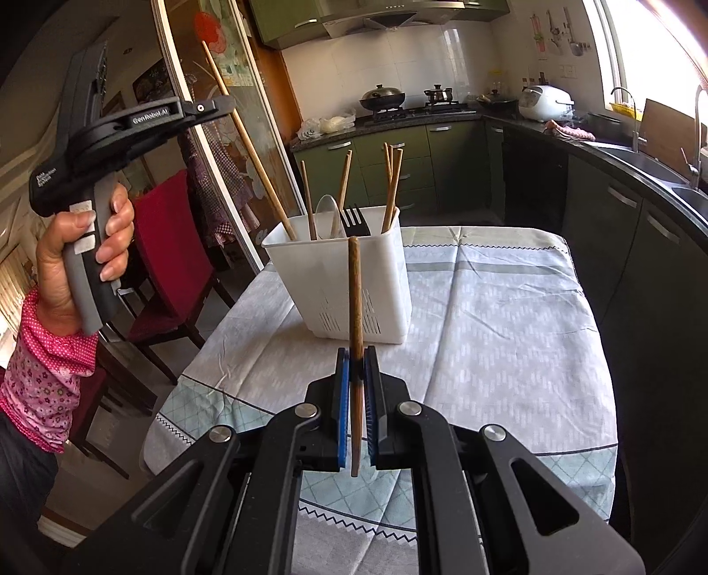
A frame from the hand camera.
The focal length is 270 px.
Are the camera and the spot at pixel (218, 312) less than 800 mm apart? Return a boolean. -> False
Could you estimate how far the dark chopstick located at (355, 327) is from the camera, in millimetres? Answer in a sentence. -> The camera is separated from the dark chopstick located at (355, 327) by 124 mm.
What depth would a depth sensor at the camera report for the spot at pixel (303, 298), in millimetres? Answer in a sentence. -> Relative to the camera, the spot at pixel (303, 298) sits at a depth of 323 mm.
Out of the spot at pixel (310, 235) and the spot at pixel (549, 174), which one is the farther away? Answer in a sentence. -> Of the two, the spot at pixel (310, 235) and the spot at pixel (549, 174), the farther is the spot at pixel (549, 174).
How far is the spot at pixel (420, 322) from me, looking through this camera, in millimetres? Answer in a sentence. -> In this image, the depth of the spot at pixel (420, 322) is roughly 351 mm.
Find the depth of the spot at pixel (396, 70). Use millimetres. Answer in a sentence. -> The depth of the spot at pixel (396, 70) is 1569 mm.
